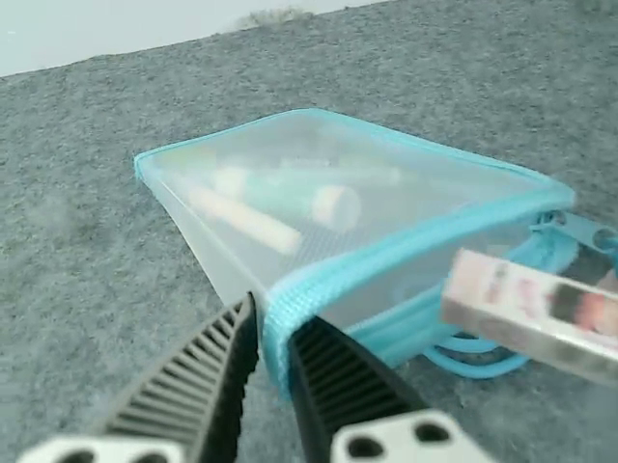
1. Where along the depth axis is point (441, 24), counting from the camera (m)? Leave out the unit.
0.380
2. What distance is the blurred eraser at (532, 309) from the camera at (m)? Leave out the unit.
0.104
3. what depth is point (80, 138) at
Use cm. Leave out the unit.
32.6
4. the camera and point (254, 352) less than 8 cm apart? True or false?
False.
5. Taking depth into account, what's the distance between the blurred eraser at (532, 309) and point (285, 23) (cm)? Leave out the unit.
37.8
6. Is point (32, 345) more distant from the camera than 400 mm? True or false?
False.
